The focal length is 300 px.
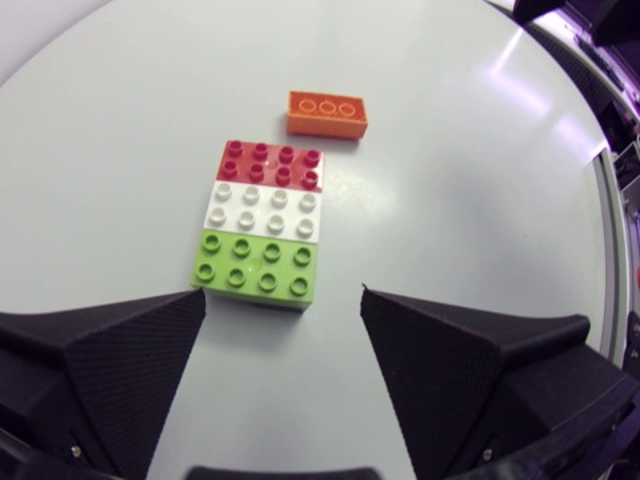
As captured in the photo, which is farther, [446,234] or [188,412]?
[446,234]

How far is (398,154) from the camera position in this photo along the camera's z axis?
24.6cm

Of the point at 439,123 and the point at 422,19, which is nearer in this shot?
the point at 439,123

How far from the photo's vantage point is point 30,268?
0.500 feet

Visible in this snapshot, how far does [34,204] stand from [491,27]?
0.799 meters

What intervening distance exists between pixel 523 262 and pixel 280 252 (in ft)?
0.715

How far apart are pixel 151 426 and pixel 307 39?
0.369 m

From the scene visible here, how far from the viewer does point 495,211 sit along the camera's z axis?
0.796ft

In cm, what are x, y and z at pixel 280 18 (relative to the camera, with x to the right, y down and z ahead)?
(-4.2, -28.3, 31.0)

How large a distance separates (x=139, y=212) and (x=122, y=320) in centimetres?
15.8

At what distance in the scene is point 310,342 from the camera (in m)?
0.178

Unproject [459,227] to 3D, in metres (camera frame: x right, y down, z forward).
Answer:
(0.114, -0.008, 0.228)

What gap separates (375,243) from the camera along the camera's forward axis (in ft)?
0.689

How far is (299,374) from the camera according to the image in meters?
0.170

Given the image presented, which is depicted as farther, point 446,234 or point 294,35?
point 294,35

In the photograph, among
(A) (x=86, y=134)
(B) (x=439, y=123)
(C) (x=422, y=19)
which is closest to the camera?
(A) (x=86, y=134)

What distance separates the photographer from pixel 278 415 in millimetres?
158

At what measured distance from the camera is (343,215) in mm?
214

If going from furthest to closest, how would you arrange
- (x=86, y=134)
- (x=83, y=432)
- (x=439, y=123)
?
(x=439, y=123)
(x=86, y=134)
(x=83, y=432)

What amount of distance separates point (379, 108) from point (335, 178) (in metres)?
0.097

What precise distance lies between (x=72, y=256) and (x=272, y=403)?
172mm

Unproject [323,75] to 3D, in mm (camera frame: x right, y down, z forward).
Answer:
(7, -163, 271)

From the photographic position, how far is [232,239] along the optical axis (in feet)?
0.506
